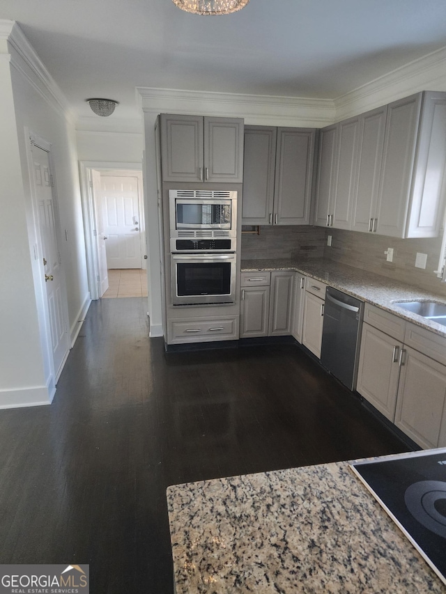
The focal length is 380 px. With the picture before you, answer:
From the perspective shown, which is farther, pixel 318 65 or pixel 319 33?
pixel 318 65

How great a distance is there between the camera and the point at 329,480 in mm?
990

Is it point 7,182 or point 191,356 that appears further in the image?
point 191,356

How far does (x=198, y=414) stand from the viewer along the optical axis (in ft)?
9.68

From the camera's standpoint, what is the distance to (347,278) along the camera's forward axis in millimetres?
3557

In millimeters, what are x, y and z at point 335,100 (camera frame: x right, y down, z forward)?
(1266, -2210, 4266)

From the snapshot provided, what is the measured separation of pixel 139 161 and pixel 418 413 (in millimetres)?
4948

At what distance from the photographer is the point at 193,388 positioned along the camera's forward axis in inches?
132

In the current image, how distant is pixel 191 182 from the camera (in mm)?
3709

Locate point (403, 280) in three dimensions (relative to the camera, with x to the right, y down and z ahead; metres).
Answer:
(1.60, -0.14, 3.37)

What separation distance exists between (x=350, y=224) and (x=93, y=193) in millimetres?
4117

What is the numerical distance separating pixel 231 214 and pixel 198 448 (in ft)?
7.53

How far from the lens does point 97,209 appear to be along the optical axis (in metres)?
6.19

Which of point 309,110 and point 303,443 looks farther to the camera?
point 309,110

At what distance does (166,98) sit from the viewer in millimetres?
3984

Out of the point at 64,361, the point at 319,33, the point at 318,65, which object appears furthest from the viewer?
the point at 64,361

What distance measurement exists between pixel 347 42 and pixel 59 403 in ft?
11.5

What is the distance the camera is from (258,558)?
2.49 feet

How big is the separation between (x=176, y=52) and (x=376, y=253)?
2507mm

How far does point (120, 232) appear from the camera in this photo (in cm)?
880

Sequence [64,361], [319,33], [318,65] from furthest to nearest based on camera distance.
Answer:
[64,361], [318,65], [319,33]

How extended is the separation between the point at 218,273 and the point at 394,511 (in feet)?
10.5

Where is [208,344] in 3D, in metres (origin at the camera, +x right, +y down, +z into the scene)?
(-0.16, 0.53, 4.21)
